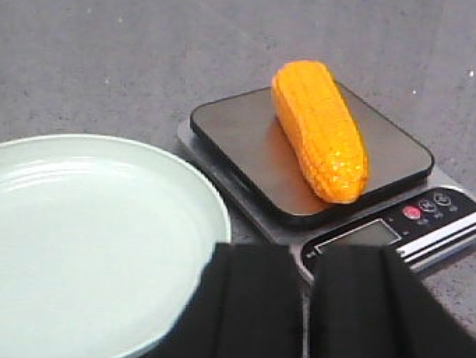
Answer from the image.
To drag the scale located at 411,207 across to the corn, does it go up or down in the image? up
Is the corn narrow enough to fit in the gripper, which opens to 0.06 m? yes
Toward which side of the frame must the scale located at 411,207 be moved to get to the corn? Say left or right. left
